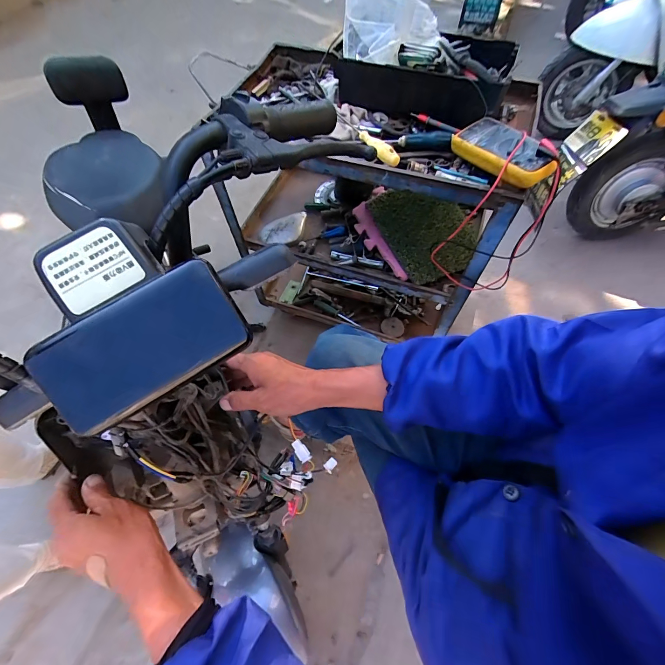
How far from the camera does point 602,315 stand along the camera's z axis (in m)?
0.332

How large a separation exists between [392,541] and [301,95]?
0.845 meters

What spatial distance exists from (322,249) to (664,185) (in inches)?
47.62

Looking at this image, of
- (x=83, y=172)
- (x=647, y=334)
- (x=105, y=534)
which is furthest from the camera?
(x=83, y=172)

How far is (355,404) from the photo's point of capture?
15.82 inches

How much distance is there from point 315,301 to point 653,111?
1149mm

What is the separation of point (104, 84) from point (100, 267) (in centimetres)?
86.6

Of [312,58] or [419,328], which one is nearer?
[312,58]

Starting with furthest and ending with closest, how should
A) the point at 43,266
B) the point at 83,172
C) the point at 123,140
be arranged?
the point at 123,140 → the point at 83,172 → the point at 43,266

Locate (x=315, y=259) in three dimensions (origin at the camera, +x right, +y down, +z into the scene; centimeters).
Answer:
(-4.6, -19.2, 87.5)

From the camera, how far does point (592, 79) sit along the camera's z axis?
143.3 centimetres

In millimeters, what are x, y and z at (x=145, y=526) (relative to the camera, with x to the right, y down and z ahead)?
(-197, 204, 350)

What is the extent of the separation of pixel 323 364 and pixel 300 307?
2.178 feet

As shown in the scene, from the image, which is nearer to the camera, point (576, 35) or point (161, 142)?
point (576, 35)

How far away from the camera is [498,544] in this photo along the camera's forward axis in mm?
370

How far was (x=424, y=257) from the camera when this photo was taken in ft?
2.743

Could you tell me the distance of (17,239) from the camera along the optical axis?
4.717 ft

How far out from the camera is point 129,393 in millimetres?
262

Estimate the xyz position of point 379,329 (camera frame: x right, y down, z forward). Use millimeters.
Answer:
(163, -11, 1158)

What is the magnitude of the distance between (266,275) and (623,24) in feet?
6.609

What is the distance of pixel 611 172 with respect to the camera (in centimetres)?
111.7

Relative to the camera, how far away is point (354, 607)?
845 mm

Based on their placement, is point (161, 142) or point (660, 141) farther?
point (161, 142)
